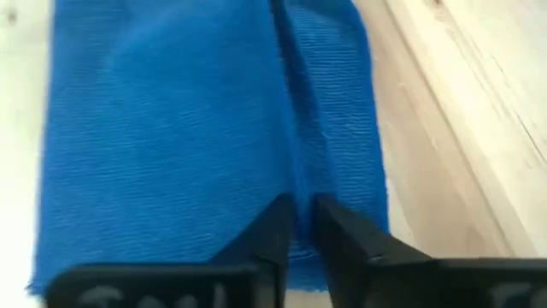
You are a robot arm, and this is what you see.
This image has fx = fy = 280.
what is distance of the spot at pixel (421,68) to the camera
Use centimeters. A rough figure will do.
Roughly 13 cm
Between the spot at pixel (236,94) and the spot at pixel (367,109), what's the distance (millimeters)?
Roughly 59 mm
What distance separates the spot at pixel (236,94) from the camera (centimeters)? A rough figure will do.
Roughly 13 cm
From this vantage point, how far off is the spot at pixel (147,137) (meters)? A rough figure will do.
Roughly 0.12 m
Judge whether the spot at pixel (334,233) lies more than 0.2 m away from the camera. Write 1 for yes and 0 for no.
0
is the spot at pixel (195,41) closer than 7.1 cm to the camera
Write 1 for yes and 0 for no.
0
